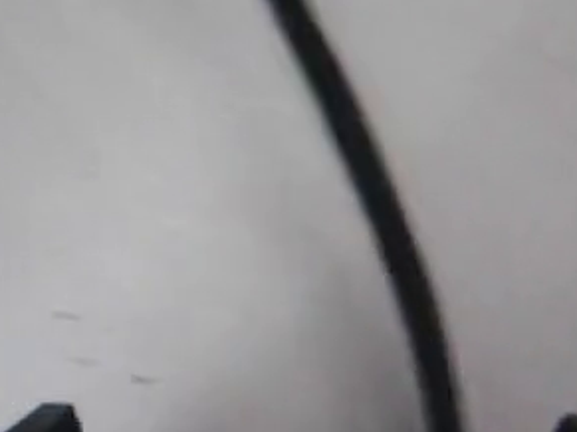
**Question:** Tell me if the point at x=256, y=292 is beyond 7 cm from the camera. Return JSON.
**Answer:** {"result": true}

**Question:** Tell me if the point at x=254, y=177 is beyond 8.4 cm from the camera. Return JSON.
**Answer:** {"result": true}

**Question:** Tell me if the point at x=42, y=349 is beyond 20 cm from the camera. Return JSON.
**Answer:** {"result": false}

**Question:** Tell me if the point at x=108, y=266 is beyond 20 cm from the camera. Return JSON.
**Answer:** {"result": false}

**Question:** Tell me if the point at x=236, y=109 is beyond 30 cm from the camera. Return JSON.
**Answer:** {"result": false}

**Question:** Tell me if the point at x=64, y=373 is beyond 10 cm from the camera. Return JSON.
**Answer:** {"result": true}

